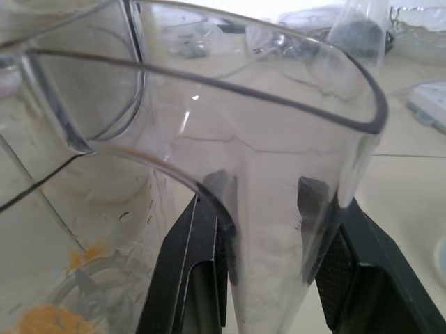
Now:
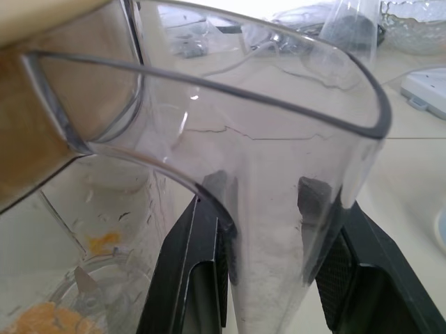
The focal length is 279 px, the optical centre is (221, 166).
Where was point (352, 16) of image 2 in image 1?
[361, 21]
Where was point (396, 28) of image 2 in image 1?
[405, 36]
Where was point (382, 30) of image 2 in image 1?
[390, 38]
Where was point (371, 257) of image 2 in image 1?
on the gripper
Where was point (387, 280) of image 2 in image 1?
on the gripper
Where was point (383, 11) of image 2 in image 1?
[393, 17]
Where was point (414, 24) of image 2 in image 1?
[424, 33]
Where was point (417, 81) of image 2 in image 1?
[424, 95]
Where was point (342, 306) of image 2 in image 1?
on the gripper
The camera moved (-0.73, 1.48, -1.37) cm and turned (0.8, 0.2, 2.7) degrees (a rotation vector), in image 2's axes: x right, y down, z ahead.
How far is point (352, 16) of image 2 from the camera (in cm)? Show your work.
Match in image 1: (361, 21)
Lens distortion: small
With the camera's turn undone = (361, 21) rotated by (-0.8, -0.2, -2.7) degrees = (352, 20)
Shift in y = 20 - 16 = 4 px, too small to triangulate
Depth ≈ 43.1 cm
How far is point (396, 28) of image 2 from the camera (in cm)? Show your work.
Match in image 1: (405, 36)
Lens distortion: small
With the camera's turn undone = (405, 36) rotated by (-0.8, -0.2, -2.7) degrees = (396, 33)
Shift in y = 33 - 28 = 5 px, too small to triangulate
Depth ≈ 48.6 cm
